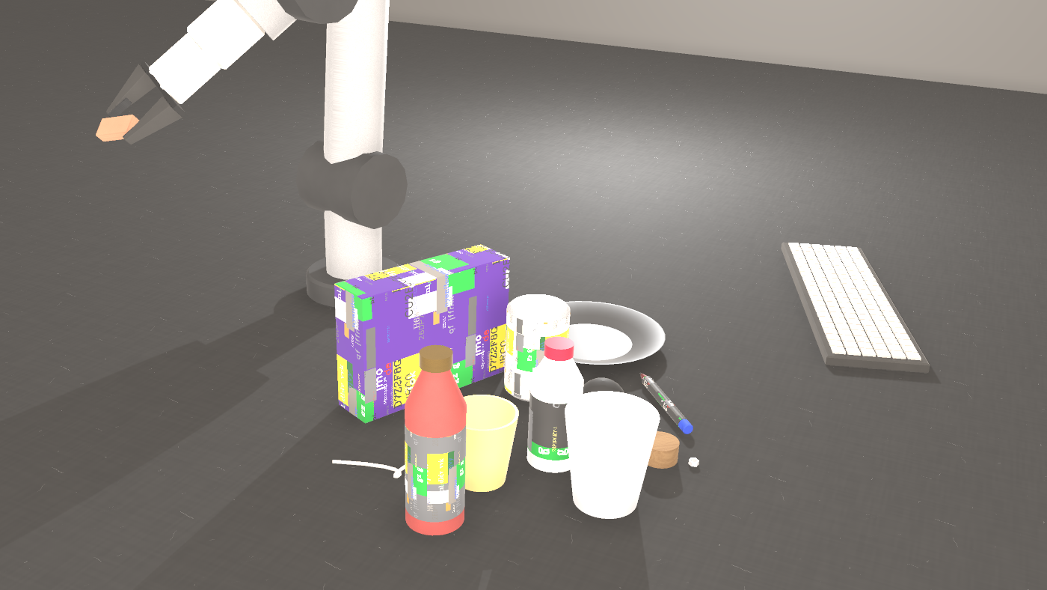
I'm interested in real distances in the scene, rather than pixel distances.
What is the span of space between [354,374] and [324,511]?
18.9 cm

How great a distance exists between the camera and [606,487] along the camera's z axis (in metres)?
0.967

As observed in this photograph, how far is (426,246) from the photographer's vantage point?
165.7cm

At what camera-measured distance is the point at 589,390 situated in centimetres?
112.1

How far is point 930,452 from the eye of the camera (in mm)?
1125

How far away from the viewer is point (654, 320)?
1.374 m

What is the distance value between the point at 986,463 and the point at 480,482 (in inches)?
21.91

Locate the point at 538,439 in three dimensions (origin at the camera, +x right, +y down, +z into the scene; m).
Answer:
(0.016, 0.148, 1.048)

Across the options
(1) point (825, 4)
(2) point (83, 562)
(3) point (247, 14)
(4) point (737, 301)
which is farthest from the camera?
(1) point (825, 4)

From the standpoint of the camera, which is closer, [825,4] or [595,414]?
[595,414]

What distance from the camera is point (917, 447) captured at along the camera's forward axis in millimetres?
1134

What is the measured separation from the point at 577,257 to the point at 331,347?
48.9cm

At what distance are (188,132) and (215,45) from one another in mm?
1238

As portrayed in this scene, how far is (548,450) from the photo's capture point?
3.438 feet

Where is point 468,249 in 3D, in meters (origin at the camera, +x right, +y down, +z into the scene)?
(-0.066, -0.054, 1.222)

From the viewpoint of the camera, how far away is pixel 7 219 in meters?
1.700

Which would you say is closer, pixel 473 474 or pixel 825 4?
pixel 473 474
